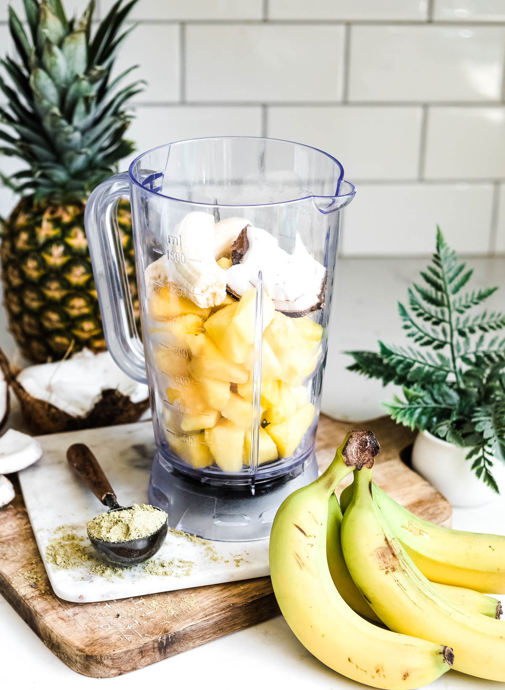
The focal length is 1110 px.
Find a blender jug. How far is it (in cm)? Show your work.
Location: (223, 319)
Edges: (221, 139), (229, 539)
Apparent span = √((229 - 221)² + (539 - 139)²) = 400 px
Physical span ≈ 23.3 cm
Distance = focal length × physical span / apparent span = 1110 × 23.3 / 400 = 64.7 cm
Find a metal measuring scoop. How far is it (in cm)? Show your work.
Location: (108, 499)
Edges: (72, 444), (143, 561)
Apparent span = √((143 - 72)² + (561 - 444)²) = 137 px
Physical span ≈ 8.3 cm
Distance = focal length × physical span / apparent span = 1110 × 8.3 / 137 = 67.2 cm
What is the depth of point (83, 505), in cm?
69.4
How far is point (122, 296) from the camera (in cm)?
70.5
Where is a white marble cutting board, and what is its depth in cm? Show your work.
Location: (129, 488)
Edges: (32, 465), (257, 577)
Apparent span = √((257 - 32)² + (577 - 465)²) = 251 px
Physical span ≈ 15.6 cm
Distance = focal length × physical span / apparent span = 1110 × 15.6 / 251 = 69.0 cm
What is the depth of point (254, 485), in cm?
66.2
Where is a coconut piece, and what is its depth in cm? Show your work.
Location: (277, 273)
Edges: (233, 249), (323, 298)
Apparent span = √((323 - 233)² + (298 - 249)²) = 102 px
Physical span ≈ 5.7 cm
Distance = focal length × physical span / apparent span = 1110 × 5.7 / 102 = 62.0 cm
